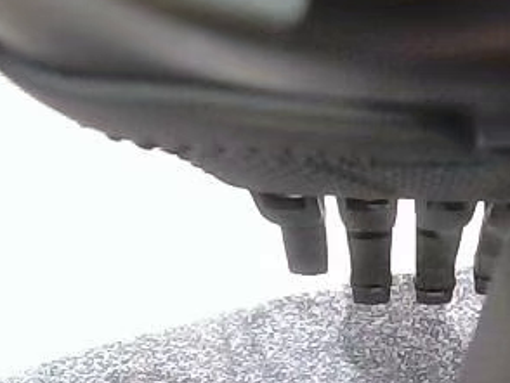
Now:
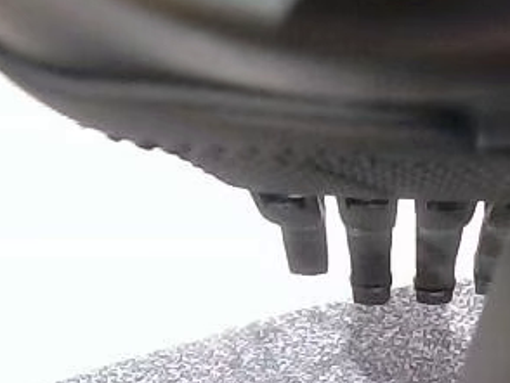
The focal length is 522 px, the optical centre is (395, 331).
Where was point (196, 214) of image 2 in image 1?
[187, 198]
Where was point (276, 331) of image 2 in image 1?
[265, 317]
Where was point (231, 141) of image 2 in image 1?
on the gripper
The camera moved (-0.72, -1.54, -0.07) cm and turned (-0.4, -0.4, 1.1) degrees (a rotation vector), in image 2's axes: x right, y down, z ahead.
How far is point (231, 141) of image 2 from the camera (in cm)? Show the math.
In image 1: it moves with the camera, so can't triangulate
Estimated depth ≈ 7.8 cm
